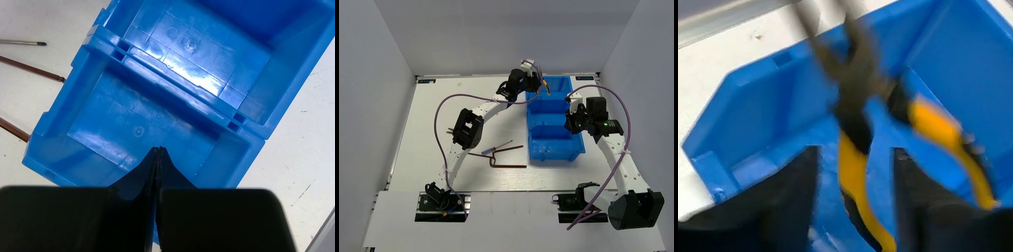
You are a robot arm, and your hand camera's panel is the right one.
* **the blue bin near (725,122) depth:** 20.0 cm
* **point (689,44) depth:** 30.8 cm
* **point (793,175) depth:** 11.8 cm
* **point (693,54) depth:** 30.3 cm
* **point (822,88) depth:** 25.2 cm
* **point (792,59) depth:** 19.3 cm
